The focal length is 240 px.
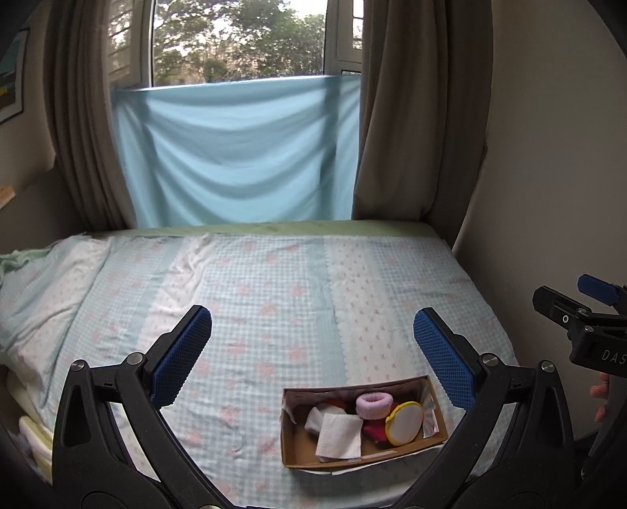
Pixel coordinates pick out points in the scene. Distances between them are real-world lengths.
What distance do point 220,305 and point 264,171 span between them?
0.694m

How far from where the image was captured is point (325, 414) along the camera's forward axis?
38.3cm

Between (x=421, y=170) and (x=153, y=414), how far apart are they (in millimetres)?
1059

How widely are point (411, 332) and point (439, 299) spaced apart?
6.90 inches

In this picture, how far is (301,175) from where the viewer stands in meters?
1.157

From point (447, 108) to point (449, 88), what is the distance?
0.089 metres

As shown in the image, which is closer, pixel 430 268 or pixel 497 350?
pixel 497 350

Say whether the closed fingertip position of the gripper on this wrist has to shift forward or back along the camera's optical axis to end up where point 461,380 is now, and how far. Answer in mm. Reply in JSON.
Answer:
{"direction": "back", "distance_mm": 64}

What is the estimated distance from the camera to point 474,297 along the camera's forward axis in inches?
27.48

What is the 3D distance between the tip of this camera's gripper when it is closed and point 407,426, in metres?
0.476

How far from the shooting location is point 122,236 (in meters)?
0.905

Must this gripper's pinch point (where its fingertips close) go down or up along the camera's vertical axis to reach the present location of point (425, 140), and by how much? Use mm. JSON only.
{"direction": "up", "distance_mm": 428}

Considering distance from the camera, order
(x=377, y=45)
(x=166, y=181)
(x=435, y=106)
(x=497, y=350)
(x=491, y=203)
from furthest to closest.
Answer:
(x=166, y=181) → (x=491, y=203) → (x=435, y=106) → (x=377, y=45) → (x=497, y=350)

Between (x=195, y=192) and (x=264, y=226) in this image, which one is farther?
(x=195, y=192)

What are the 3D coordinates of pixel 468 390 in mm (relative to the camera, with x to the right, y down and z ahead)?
(56, 54, 61)

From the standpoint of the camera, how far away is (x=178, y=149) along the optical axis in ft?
3.250

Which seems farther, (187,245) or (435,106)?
(187,245)

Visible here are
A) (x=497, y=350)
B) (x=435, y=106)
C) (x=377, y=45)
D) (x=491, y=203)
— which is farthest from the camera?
(x=491, y=203)

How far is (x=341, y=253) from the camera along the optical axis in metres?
0.886

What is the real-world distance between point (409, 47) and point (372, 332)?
3.229 ft

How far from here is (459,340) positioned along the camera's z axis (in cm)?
8.2

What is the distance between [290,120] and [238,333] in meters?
0.886

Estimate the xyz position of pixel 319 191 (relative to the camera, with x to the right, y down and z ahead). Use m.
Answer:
(0.029, -0.246, 1.220)

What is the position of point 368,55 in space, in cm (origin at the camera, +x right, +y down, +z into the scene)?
(20.3, -68.5, 69.0)

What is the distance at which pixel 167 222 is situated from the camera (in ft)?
3.982

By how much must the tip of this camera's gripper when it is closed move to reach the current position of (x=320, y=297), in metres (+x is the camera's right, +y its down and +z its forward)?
(0.021, 0.144, 0.597)

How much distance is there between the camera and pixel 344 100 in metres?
0.954
